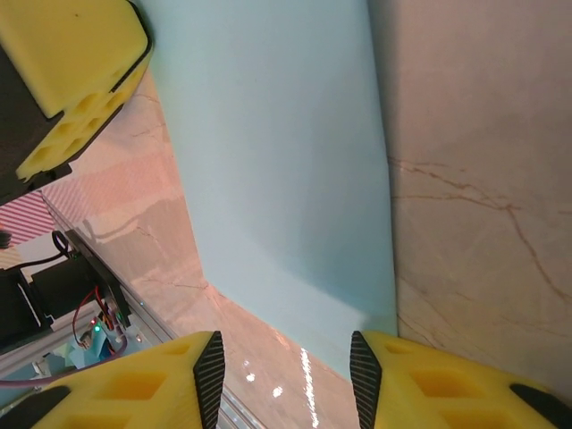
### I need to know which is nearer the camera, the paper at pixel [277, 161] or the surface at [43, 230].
the paper at pixel [277, 161]

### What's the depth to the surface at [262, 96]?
0.086 meters

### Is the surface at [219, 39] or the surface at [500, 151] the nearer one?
the surface at [500, 151]

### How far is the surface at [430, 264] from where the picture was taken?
0.069 meters

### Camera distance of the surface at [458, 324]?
0.070 meters

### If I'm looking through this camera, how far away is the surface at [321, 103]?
0.074 meters

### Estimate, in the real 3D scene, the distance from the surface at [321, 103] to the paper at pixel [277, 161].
0.023 meters

